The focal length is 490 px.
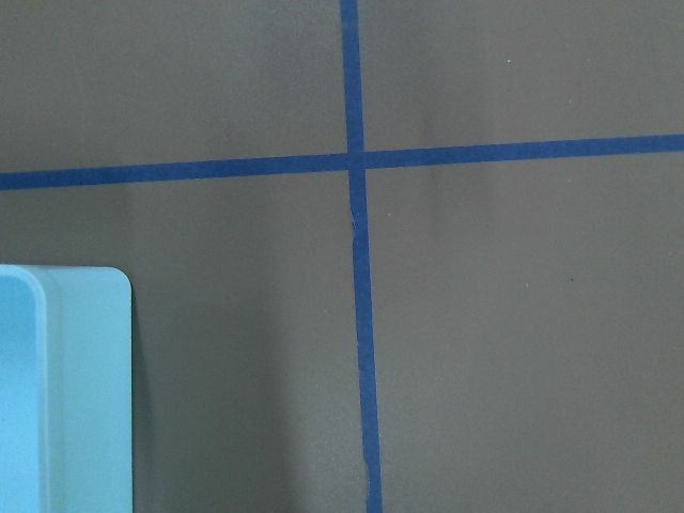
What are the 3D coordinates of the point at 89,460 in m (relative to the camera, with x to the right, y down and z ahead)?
(-0.123, 0.100, 0.239)

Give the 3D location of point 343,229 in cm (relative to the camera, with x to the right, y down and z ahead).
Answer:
(0.1, -1.6, 30.2)

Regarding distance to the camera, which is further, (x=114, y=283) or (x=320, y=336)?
(x=320, y=336)

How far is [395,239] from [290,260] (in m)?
0.066

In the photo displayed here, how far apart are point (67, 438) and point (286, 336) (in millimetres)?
127

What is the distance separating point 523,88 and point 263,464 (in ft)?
0.923

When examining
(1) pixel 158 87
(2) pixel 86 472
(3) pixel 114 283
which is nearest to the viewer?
(2) pixel 86 472

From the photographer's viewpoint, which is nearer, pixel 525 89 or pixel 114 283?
pixel 114 283

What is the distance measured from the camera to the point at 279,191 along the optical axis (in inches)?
11.84

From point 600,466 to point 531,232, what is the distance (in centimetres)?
15.4

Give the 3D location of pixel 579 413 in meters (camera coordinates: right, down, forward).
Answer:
(0.149, 0.099, 0.308)

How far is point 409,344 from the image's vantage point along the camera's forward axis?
1.002 feet

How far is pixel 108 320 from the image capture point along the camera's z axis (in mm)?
265

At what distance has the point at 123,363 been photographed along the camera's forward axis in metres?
0.287

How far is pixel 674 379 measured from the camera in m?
0.307

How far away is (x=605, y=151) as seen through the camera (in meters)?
0.300

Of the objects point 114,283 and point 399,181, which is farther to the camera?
point 399,181

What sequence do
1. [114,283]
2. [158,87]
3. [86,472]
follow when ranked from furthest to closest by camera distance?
[158,87], [114,283], [86,472]

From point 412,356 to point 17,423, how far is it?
244mm

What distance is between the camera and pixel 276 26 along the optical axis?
0.297m

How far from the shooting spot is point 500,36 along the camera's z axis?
0.976 ft

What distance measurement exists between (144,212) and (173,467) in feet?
0.525

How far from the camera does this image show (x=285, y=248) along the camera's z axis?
30.2cm
